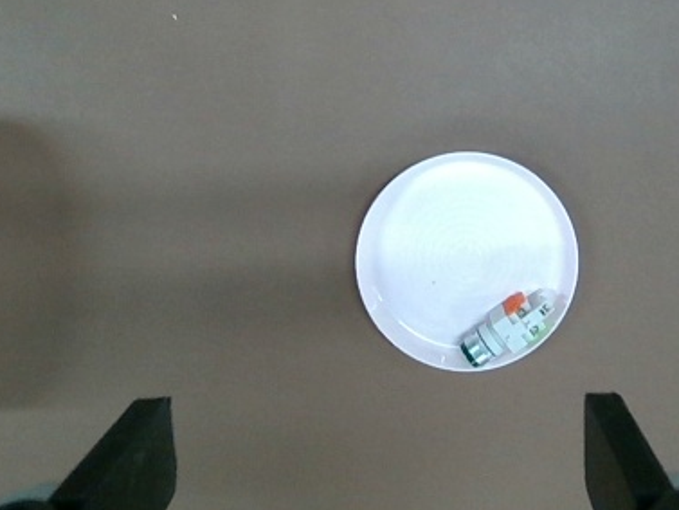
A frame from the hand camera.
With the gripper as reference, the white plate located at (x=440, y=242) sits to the right.
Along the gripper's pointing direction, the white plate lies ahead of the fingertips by 42.2 cm.
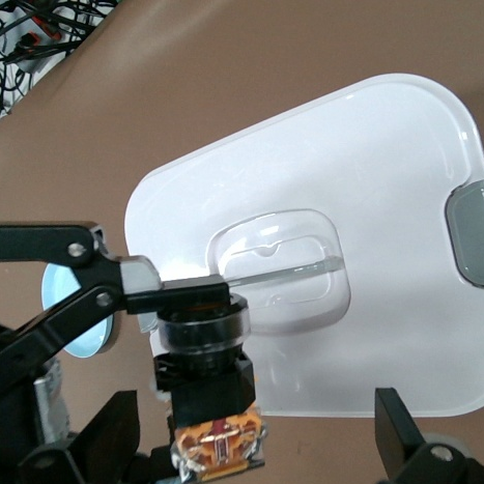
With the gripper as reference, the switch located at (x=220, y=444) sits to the left.
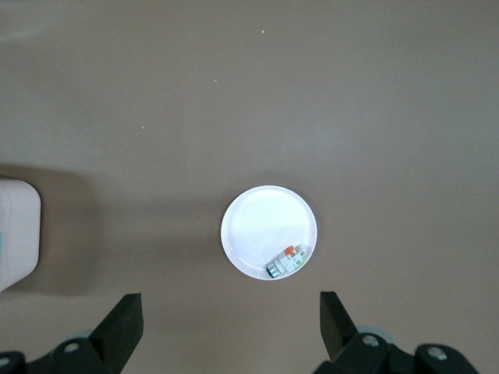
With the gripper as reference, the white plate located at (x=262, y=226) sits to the right.
